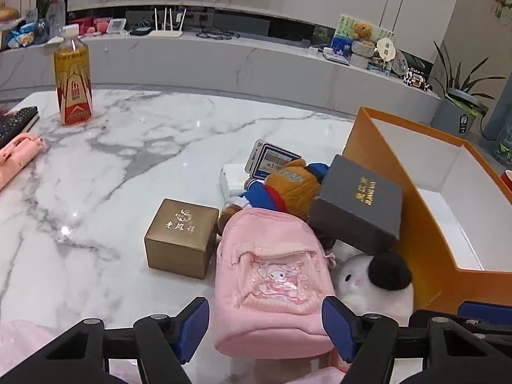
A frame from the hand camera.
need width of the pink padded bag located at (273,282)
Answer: 81 millimeters
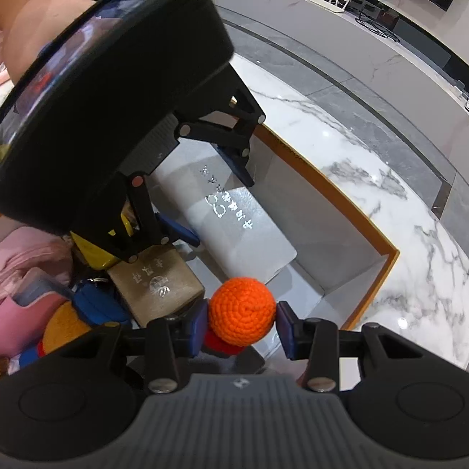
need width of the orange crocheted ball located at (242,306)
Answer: 34 millimeters
